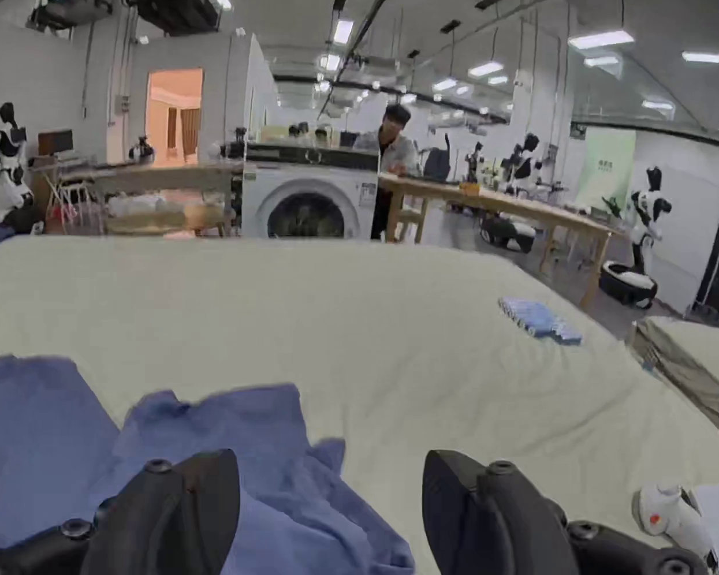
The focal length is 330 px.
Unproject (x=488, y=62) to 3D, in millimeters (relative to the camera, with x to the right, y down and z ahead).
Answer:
(2977, -5056, 5977)

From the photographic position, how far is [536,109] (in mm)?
5283

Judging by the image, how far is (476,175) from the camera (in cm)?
615.1

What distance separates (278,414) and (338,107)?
855.7 cm

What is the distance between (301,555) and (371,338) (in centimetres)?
33.4

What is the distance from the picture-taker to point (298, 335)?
46.5 centimetres

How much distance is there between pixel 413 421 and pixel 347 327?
0.204m

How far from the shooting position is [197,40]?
4.441 meters

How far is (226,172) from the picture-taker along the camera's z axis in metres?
1.380

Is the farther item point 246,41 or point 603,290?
point 246,41

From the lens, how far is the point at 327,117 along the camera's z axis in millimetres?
7487

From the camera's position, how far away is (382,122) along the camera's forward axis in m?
2.301

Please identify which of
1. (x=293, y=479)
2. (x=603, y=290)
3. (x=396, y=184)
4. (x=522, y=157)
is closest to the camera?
(x=293, y=479)

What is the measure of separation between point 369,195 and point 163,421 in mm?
1308

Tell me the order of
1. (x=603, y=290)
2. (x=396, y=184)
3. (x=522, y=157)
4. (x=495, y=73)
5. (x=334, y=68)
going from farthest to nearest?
(x=334, y=68), (x=495, y=73), (x=522, y=157), (x=603, y=290), (x=396, y=184)

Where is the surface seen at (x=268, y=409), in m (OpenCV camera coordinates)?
(-0.088, 0.120, 0.299)

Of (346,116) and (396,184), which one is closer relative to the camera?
(396,184)

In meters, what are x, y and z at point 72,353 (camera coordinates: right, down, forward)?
(-0.390, 0.084, 0.326)

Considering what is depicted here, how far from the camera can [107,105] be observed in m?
3.964

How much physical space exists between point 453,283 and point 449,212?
5.793 metres

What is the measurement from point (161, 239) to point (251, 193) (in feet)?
1.904

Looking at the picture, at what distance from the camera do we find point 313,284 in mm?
642

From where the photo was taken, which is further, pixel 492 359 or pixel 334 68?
pixel 334 68
